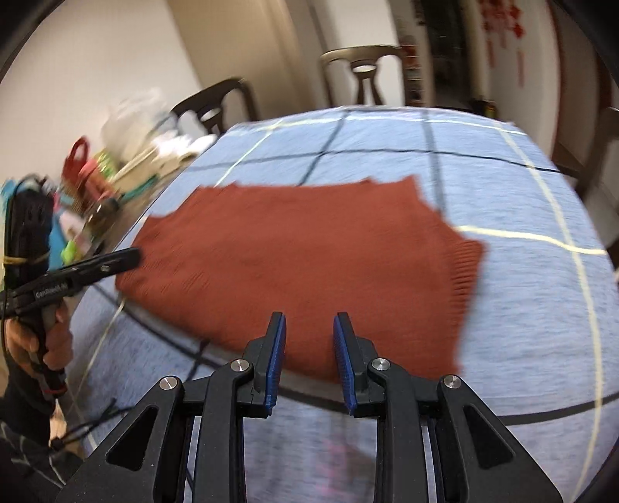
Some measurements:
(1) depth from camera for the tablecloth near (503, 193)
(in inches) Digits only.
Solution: 7.4
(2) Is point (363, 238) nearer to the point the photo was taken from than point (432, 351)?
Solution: no
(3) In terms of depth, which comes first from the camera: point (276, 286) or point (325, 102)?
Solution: point (276, 286)
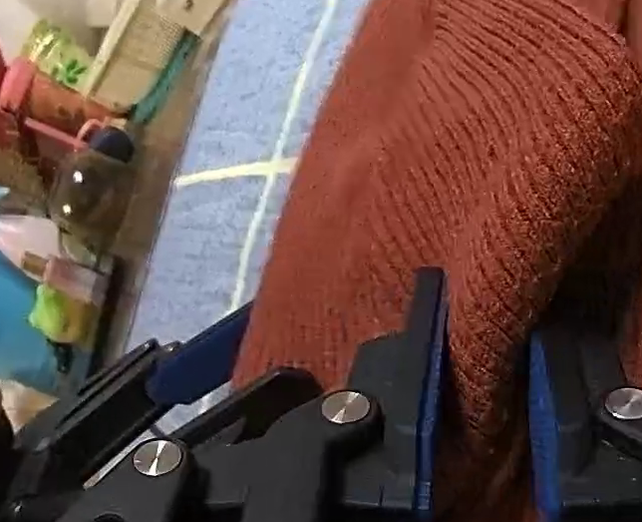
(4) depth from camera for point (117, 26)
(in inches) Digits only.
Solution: 27.0
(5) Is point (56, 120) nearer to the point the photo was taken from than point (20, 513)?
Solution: no
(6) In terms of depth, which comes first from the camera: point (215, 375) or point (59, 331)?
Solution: point (215, 375)
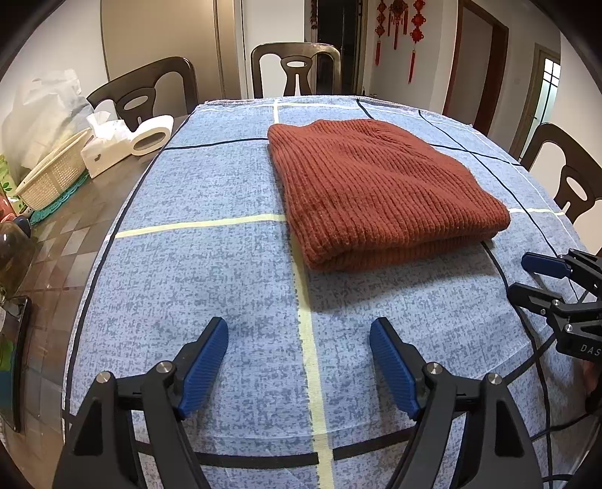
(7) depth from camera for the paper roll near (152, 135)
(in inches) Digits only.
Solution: 11.4
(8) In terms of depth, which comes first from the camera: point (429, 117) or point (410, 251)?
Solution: point (410, 251)
